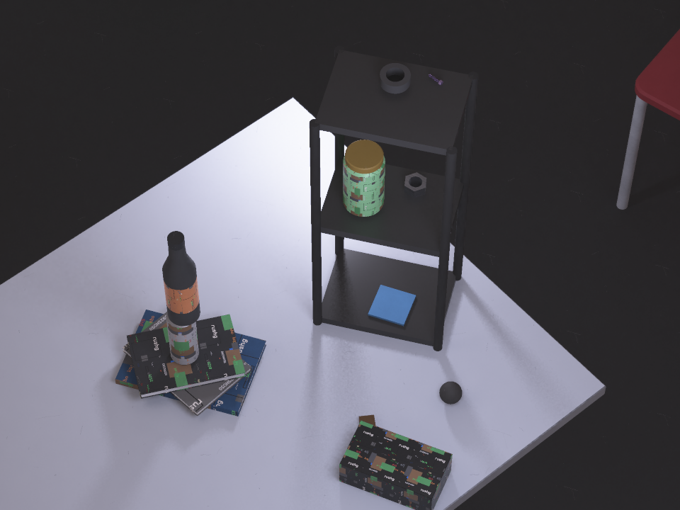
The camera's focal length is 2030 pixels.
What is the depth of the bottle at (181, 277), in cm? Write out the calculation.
Real size ≈ 5.7 cm
Edge pixels: (164, 280), (196, 276)
Size in the image = √((196 − 164)² + (280 − 276)²) = 32 px
Distance from the camera = focal length × real size ÷ size in the image = 2030 × 5.7 ÷ 32 = 361.6 cm
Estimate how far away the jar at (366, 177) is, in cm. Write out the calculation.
Real size ≈ 7.3 cm
Edge pixels: (343, 177), (384, 178)
Size in the image = √((384 − 343)² + (178 − 177)²) = 41 px
Distance from the camera = focal length × real size ÷ size in the image = 2030 × 7.3 ÷ 41 = 361.4 cm
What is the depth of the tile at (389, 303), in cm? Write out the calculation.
Real size ≈ 7.3 cm
Edge pixels: (374, 299), (410, 310)
Size in the image = √((410 − 374)² + (310 − 299)²) = 38 px
Distance from the camera = focal length × real size ÷ size in the image = 2030 × 7.3 ÷ 38 = 390.0 cm
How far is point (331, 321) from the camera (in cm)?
389.1
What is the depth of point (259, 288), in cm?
395.0
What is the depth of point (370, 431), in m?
3.690
